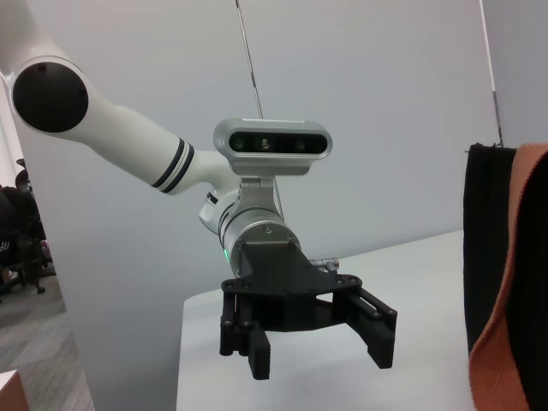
**Next, the distance between the surface at (110, 322) and the surface at (366, 234). (in cm)**
Around 46 centimeters

**Give me the depth of the surface at (374, 48). (in cm)**
Around 87 centimeters

**How far off is the surface at (174, 99) from whoever took this picture? (in cm)**
Around 85 centimeters

**distance camera the surface at (370, 151)
(in cm)**
Around 89 centimeters

**What depth does the camera see the surface at (425, 38) at? (in cm)**
Around 88 centimeters

